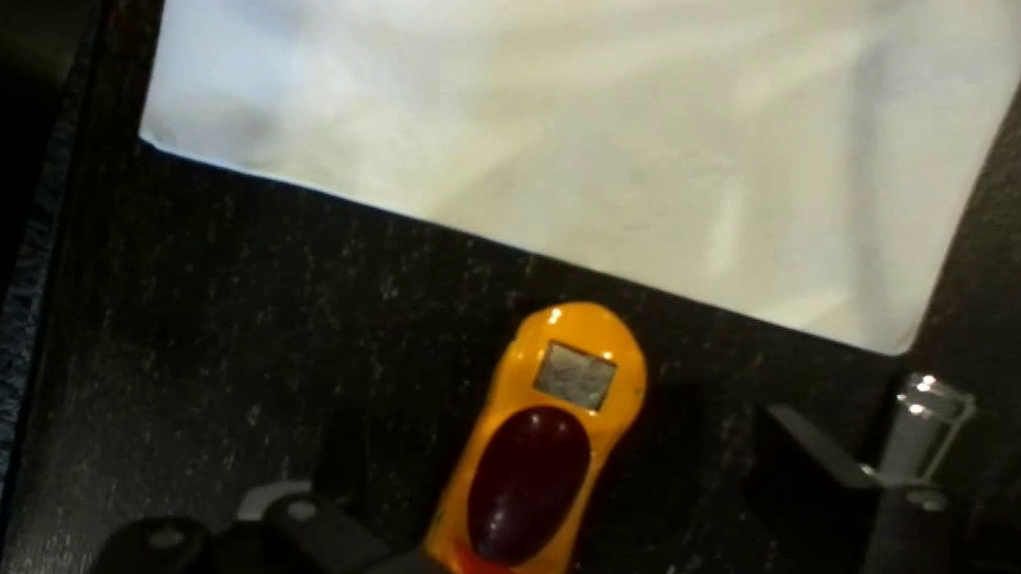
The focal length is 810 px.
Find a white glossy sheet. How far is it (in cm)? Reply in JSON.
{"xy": [580, 108], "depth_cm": 16.1}
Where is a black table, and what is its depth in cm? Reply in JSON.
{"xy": [229, 329], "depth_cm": 17.2}
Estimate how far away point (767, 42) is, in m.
0.159
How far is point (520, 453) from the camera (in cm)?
16.2
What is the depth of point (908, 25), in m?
0.158
